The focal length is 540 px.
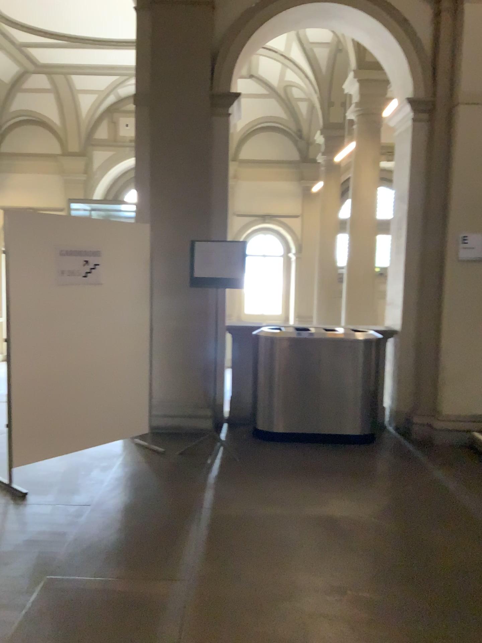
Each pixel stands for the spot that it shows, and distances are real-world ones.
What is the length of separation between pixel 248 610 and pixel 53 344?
7.71 ft

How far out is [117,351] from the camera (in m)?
4.41

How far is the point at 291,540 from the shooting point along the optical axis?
122 inches

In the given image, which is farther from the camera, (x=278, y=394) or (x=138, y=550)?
(x=278, y=394)

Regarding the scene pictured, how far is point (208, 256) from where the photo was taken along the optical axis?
452 centimetres

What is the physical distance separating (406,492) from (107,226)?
3.02 metres

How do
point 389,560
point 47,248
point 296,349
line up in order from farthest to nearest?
point 296,349
point 47,248
point 389,560

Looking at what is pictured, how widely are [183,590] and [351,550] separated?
3.26 ft

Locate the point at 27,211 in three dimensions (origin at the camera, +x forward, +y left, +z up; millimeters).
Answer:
(3783, 1514, 766)

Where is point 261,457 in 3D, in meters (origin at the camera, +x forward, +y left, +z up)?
(4.48, -0.16, -1.15)

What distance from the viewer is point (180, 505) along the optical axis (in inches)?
139

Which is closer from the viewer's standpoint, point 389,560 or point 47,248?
point 389,560

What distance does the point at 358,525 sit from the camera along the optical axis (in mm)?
3312

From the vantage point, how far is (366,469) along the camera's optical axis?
4.26 meters

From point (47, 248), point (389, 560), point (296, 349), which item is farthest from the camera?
point (296, 349)

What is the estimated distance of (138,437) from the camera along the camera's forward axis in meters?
4.73

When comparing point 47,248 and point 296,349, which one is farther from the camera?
point 296,349

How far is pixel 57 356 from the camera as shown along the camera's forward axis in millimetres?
3975

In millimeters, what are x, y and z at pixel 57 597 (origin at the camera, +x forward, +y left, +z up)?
(2523, 868, -1309)

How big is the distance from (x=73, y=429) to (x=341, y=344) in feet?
7.92

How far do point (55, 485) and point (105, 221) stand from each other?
2.02 meters

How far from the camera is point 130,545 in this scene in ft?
9.91

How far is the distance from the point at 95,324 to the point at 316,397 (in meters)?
2.07
